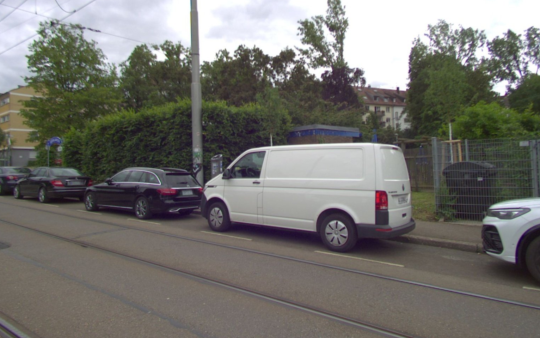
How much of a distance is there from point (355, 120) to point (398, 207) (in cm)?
1959

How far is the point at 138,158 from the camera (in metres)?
16.3

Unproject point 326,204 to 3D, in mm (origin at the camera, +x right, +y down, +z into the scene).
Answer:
(1005, 603, 6356)

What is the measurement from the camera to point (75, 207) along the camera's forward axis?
38.3 feet

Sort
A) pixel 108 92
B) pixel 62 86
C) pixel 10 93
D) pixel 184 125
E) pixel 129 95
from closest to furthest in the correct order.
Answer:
pixel 184 125 < pixel 62 86 < pixel 108 92 < pixel 129 95 < pixel 10 93

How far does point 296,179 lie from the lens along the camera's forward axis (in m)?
6.83

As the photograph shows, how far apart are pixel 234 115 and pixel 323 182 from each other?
28.7 feet

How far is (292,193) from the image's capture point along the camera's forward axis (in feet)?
22.5

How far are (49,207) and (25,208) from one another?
27.7 inches

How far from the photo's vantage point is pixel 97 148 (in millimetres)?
18376

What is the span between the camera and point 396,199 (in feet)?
20.1

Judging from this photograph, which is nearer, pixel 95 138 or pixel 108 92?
pixel 95 138

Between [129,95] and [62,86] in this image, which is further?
[129,95]

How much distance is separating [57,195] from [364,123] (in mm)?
18684

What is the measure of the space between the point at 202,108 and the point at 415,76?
2349 inches

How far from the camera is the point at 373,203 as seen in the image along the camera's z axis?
594 cm

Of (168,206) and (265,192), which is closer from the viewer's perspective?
(265,192)

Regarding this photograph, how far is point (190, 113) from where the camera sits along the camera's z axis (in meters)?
14.3

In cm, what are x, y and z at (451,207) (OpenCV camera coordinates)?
(450, 91, 898)

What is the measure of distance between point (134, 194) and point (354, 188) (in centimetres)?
648

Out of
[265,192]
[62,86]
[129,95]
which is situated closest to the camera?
[265,192]

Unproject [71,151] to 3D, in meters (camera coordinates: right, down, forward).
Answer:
(-11.93, -1.05, 20.62)

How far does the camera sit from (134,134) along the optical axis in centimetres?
1615
